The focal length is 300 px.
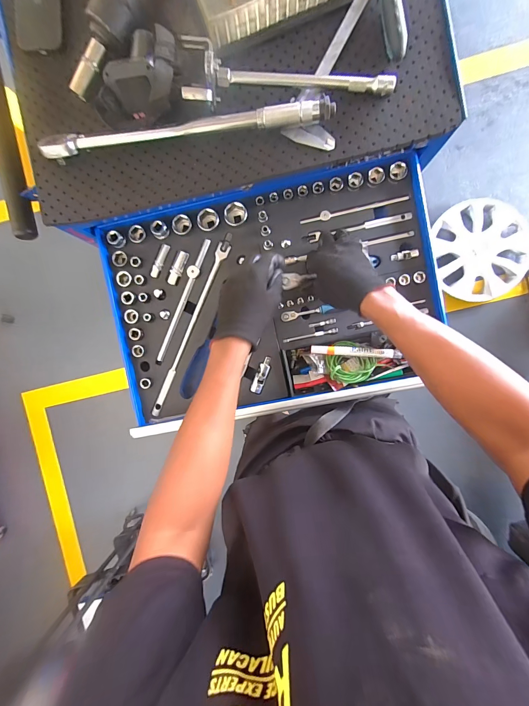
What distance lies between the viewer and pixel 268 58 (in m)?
0.473

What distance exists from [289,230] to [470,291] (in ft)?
3.748

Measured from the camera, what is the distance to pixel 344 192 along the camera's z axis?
1.818 feet

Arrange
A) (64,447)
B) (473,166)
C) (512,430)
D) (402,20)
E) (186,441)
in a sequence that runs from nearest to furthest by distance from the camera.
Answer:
(512,430)
(186,441)
(402,20)
(473,166)
(64,447)

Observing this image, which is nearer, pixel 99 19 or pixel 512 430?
pixel 512 430

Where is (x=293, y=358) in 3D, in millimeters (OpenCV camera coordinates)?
(56, 10, 590)

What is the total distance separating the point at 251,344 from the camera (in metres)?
0.421

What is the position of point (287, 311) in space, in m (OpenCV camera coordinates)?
(0.042, -0.078, 0.568)

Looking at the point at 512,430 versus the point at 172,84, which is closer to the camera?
the point at 512,430

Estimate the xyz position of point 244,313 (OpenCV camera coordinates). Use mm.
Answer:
(-27, -54, 418)

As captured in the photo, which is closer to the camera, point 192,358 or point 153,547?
point 153,547

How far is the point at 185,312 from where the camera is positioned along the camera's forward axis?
58.7cm

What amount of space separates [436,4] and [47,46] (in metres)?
0.607

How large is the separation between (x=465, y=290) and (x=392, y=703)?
60.82 inches

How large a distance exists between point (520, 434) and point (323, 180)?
480 millimetres

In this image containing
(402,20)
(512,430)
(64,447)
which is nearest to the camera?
(512,430)

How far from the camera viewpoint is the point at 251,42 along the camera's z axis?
467 millimetres

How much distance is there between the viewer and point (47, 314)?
1.877 meters

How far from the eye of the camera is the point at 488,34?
1.294m

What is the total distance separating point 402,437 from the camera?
49.0 cm

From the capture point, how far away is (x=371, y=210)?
0.550m

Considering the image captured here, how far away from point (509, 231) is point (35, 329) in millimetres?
2555

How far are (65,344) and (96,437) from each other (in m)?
0.692
